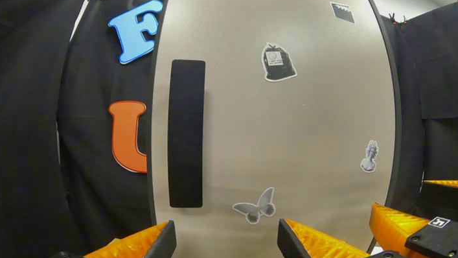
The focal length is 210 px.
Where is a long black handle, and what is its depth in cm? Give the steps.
Position in the image: (184, 128)
Endpoints: (168, 133), (202, 133)
Span in the image = 202 - 168 = 34 px
Actual span ≈ 3.8 cm
Depth = focal length * actual span / span in the image = 210 * 3.8 / 34 = 23.5 cm
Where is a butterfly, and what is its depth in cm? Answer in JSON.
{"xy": [251, 210], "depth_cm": 24.2}
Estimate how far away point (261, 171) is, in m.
0.24
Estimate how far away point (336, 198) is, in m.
0.24
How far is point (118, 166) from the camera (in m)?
0.69
